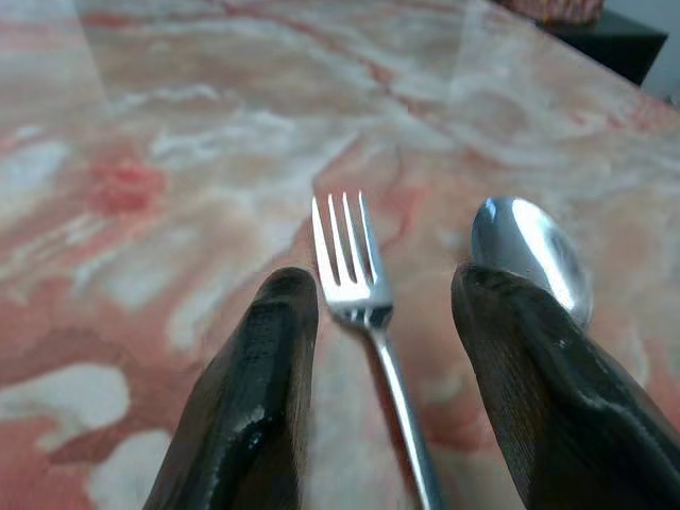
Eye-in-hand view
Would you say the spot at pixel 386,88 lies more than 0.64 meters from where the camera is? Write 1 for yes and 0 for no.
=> 0
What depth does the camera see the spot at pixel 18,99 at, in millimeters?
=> 260 millimeters.
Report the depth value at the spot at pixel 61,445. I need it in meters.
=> 0.110 meters.
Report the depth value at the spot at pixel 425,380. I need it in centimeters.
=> 12.7 centimeters.
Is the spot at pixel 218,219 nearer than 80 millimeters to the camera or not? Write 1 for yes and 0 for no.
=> 0
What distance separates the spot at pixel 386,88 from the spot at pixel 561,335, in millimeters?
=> 260 millimeters.
